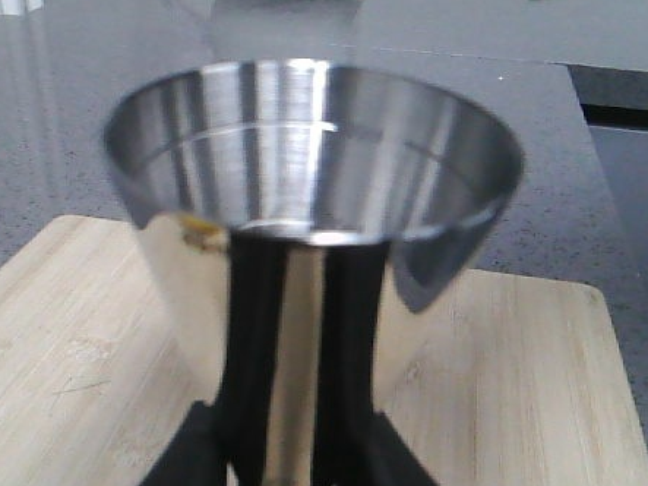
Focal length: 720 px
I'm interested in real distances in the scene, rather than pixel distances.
From the spot at x=364, y=463 to the spot at x=372, y=242 it is 4 cm.
From the viewpoint of this photo, the spot at x=261, y=451 is 9 cm away.
The real-world distance between the spot at x=152, y=97 and the spot at x=261, y=451 is approximately 5 cm.
In the comparison between the spot at x=364, y=463 and the spot at x=372, y=242, the closer to the camera is the spot at x=372, y=242.
The distance from the camera to the spot at x=116, y=255 comes out to 35 cm.
